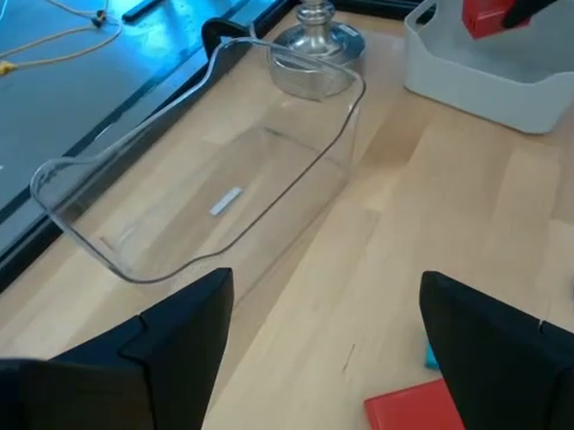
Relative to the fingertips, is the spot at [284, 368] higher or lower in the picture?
In the picture, the spot at [284, 368] appears lower than the fingertips.

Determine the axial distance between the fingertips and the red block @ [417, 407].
About 10.2 cm.

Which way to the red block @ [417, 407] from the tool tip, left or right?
The answer is right.

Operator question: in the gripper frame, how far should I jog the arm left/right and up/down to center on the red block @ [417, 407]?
You'd move 7.5 cm to the right and 15.1 cm down.

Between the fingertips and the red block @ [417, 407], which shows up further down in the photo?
The red block @ [417, 407] is further down in the photo.

